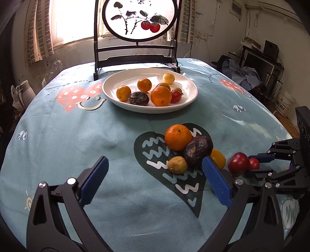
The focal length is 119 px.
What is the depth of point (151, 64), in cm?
54.3
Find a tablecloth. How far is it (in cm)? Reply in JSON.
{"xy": [77, 136], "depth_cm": 18.7}
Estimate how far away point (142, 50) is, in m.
0.968
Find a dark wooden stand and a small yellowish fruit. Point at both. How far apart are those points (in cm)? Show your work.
Dark wooden stand: at (136, 56), depth ≈ 44.7 cm
Small yellowish fruit: at (177, 165), depth ≈ 15.2 cm
Offset in the image plane ≈ 35.8 cm
Depth offset = 44.7 − 15.2 = 29.5 cm
Distance = √(offset in the image plane² + depth offset²) = √(35.8² + 29.5²) = 46.4 cm
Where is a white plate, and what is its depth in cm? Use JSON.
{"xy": [147, 110], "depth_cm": 22.0}
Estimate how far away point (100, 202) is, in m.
0.117
